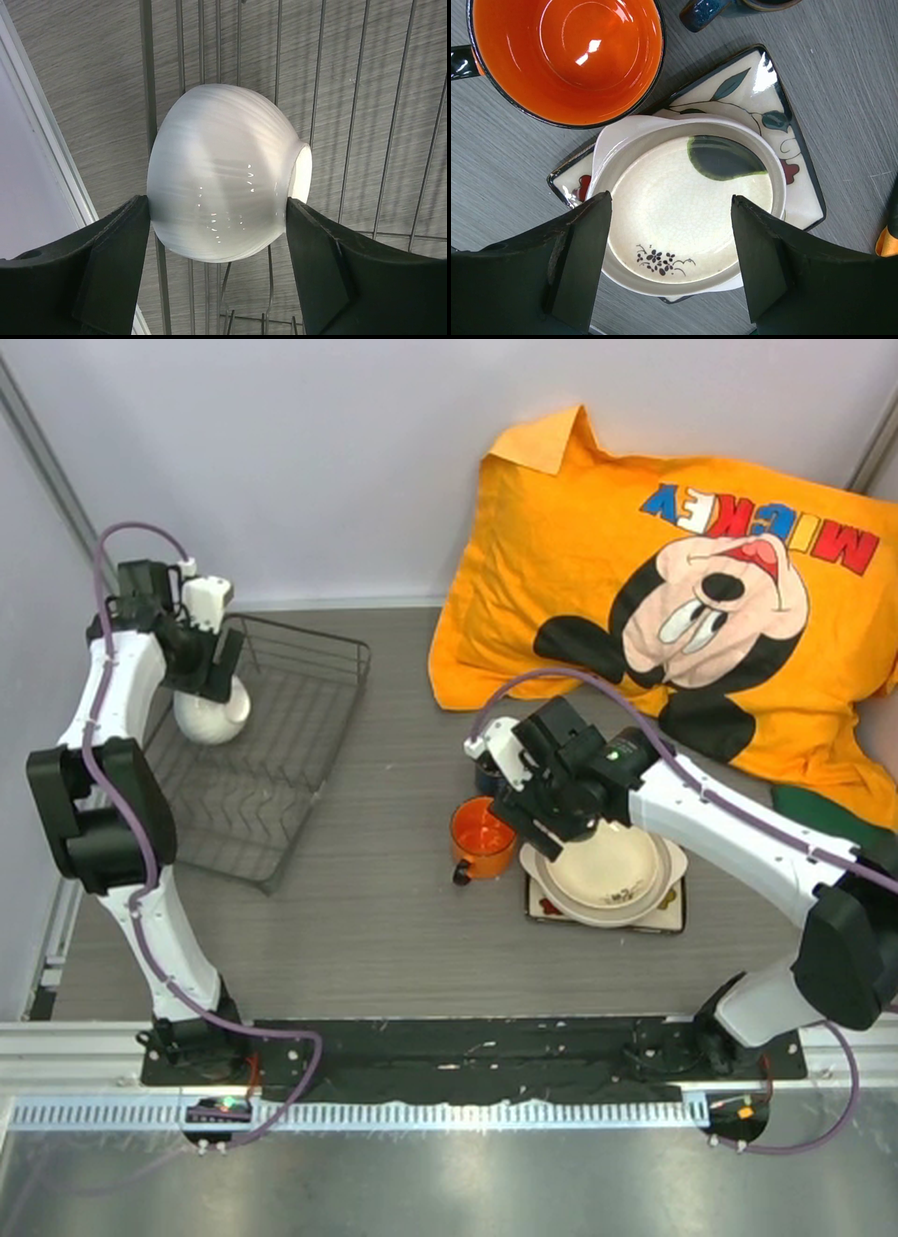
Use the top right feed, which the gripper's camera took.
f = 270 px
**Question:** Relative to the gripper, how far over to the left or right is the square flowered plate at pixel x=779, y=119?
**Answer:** Right: 9cm.

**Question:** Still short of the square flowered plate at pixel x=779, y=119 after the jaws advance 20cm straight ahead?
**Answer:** No.

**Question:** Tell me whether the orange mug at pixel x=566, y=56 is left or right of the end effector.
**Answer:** Left.

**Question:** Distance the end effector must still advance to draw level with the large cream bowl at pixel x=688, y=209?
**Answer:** 5cm.

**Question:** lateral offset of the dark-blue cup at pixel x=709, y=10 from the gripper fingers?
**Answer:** Right: 2cm.

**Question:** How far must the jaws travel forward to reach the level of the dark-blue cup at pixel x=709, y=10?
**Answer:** 8cm.

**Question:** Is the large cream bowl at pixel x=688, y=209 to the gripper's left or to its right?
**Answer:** Right.

